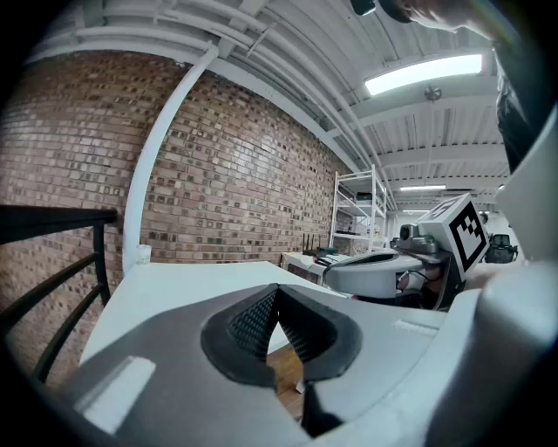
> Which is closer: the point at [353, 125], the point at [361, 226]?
The point at [353, 125] is closest.
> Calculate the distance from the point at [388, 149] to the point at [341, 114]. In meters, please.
Roughly 2.06 metres in a straight line.
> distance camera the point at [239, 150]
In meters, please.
It's about 1.01 metres away.
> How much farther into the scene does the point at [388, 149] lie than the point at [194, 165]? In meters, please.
Estimated 1.81 metres.
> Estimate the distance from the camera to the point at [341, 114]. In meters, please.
Roughly 1.67 metres.
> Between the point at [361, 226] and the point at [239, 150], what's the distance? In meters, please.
Just about 2.86 metres.
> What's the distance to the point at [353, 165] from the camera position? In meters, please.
Approximately 2.86 metres.
